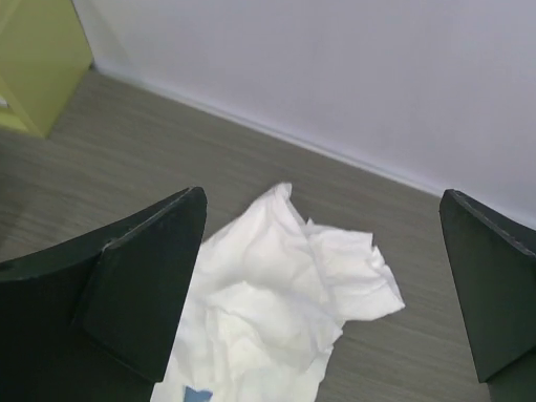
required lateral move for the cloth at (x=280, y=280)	Left
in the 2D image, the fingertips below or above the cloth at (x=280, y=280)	Above
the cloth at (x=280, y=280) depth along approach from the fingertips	109 mm
